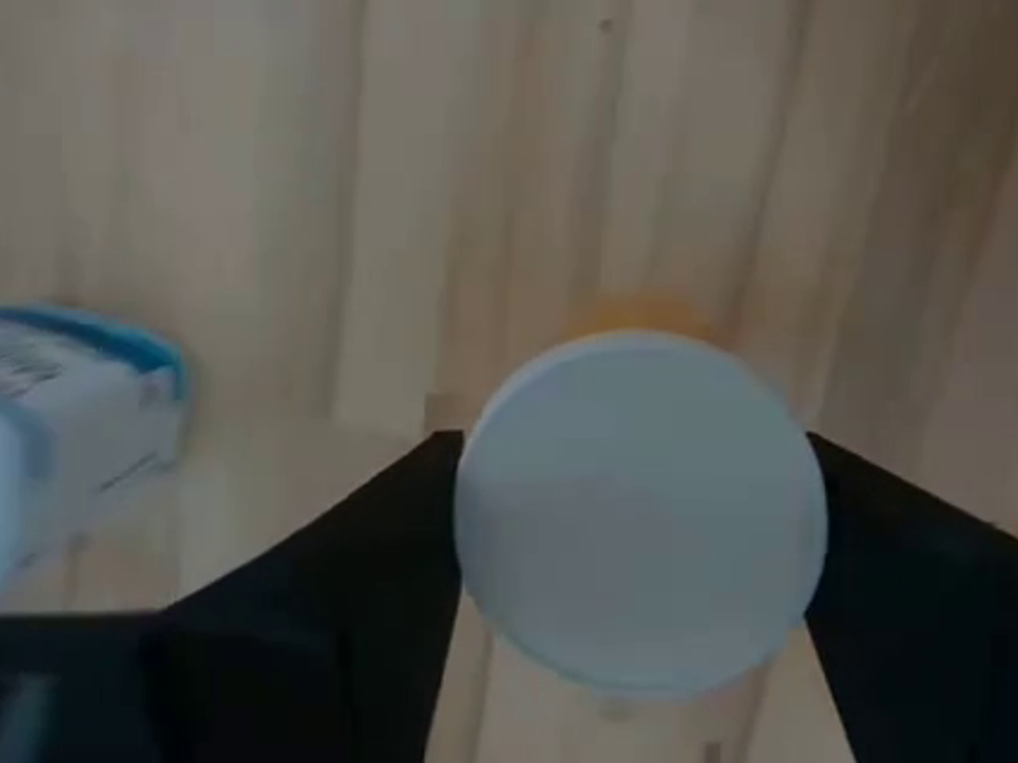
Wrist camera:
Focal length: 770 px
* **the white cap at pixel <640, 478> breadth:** 4.2 centimeters
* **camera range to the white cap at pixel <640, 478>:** 8.6 centimeters
